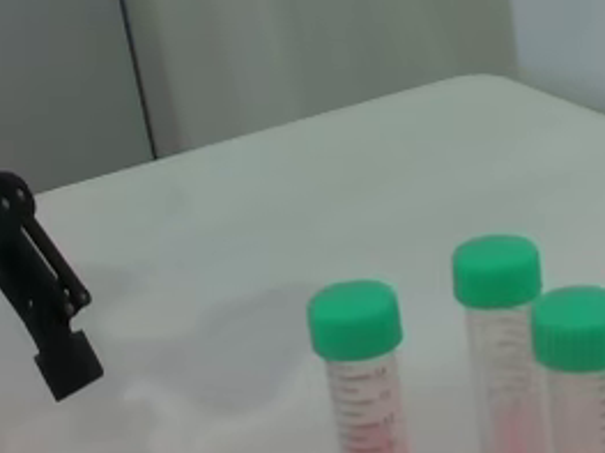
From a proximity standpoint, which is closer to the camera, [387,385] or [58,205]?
[387,385]

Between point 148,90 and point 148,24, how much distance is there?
0.450 ft

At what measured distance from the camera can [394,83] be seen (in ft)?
4.445

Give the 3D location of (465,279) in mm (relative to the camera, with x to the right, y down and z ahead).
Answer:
(38, 12, 329)

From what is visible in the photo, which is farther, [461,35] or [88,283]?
[461,35]

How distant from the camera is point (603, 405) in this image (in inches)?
11.77

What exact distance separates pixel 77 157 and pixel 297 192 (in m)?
1.489

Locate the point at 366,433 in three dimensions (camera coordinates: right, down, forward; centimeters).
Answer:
(1.5, 4.8, 32.7)

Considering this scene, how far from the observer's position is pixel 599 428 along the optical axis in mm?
301

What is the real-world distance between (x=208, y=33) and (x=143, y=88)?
37.8 centimetres

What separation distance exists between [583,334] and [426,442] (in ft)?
0.710

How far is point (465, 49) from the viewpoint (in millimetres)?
1200

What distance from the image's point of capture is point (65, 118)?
7.074 feet

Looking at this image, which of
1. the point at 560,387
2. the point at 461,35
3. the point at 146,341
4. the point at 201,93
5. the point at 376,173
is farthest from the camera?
the point at 201,93

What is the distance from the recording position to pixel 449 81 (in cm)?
87.3

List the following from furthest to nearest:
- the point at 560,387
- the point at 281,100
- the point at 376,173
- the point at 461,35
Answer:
the point at 281,100
the point at 461,35
the point at 376,173
the point at 560,387

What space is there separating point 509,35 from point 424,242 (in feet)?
0.941

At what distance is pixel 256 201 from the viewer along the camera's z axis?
730 millimetres

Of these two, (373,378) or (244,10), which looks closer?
(373,378)

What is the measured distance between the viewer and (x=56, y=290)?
0.460 metres

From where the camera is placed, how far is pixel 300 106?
1605 mm

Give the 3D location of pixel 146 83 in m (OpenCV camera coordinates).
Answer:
(-0.242, -0.221, 2.153)

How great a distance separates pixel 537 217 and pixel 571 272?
6.4 centimetres
